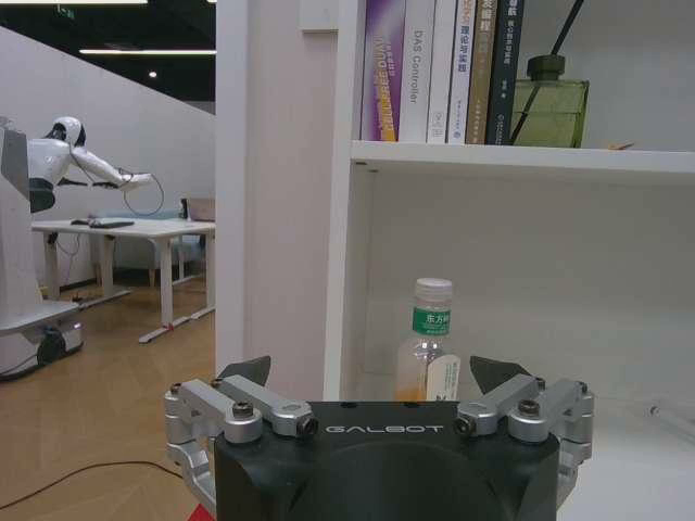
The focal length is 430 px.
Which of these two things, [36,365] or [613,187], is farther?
[36,365]

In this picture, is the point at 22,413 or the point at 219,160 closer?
the point at 219,160

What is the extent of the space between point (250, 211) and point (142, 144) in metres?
4.721

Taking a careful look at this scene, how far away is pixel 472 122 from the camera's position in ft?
1.483

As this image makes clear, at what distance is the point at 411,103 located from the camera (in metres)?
0.464

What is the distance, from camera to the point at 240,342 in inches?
28.70

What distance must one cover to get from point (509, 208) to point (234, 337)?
0.493m

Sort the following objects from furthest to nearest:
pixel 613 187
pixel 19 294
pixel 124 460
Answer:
1. pixel 19 294
2. pixel 124 460
3. pixel 613 187

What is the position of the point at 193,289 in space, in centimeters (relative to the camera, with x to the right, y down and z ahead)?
(-150.9, 23.5, 416.2)

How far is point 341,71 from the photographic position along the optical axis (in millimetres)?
411

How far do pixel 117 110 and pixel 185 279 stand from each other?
188.0 centimetres

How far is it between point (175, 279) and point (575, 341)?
14.340 ft

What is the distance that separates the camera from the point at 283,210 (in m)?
0.700

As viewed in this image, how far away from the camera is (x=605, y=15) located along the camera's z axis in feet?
1.898

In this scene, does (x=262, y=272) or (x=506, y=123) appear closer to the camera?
(x=506, y=123)

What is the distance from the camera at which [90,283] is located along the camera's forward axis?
13.430 feet

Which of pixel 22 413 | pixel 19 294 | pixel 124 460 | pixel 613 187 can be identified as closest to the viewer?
pixel 613 187

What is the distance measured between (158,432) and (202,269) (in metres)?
3.354

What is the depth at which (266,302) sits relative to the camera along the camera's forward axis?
729 millimetres

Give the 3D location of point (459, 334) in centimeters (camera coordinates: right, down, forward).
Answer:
(17.6, 11.0, 67.6)

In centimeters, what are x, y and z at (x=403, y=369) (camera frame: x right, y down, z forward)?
(6.1, 11.6, 47.3)

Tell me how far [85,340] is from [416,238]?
2838 mm

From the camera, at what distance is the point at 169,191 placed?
16.879 feet
